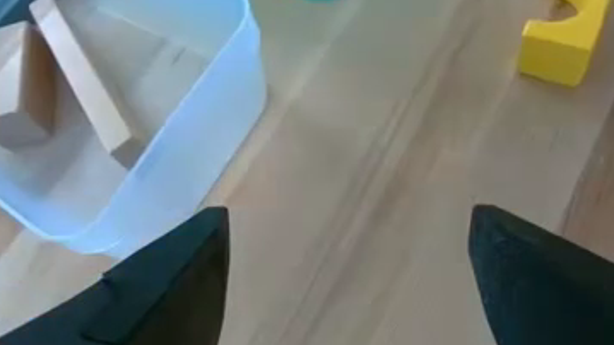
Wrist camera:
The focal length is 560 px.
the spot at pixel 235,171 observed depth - 26.9 cm
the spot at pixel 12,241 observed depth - 28.0 cm
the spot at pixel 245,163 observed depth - 27.0 cm
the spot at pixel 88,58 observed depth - 28.3 cm
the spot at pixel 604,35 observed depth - 25.8 cm
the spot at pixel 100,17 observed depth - 33.0 cm
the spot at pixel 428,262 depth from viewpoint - 23.3 cm
